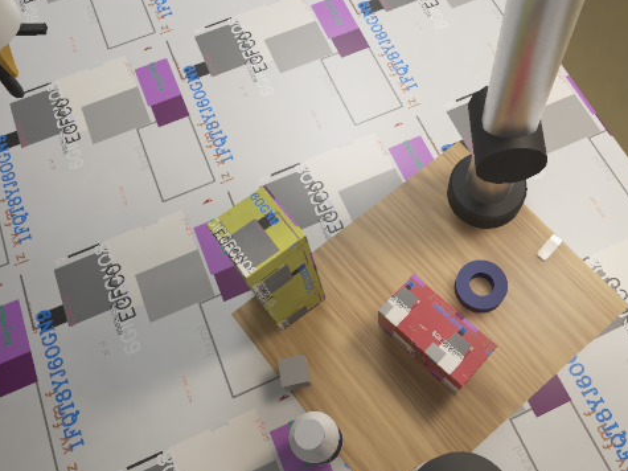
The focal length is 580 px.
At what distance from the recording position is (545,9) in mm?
448

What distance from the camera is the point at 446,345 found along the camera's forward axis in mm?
656

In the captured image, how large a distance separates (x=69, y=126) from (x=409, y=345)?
2.030 feet

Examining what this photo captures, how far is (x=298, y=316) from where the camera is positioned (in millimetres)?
756

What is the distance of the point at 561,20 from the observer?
18.02 inches

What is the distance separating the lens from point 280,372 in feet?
2.323

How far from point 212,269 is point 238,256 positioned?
245 mm

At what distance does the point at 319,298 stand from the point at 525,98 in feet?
1.165

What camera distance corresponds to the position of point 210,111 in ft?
2.999

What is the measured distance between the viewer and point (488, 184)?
717mm

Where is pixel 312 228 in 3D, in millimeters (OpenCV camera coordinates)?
(0, -9, 818)

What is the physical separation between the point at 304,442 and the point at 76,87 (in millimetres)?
683

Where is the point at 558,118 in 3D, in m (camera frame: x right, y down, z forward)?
(0.367, -0.175, 0.844)

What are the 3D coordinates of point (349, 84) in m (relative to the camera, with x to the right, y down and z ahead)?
(0.057, -0.235, 0.908)

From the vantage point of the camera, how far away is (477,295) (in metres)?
0.731

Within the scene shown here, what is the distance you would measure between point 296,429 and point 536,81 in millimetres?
411

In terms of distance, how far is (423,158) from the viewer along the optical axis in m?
0.843
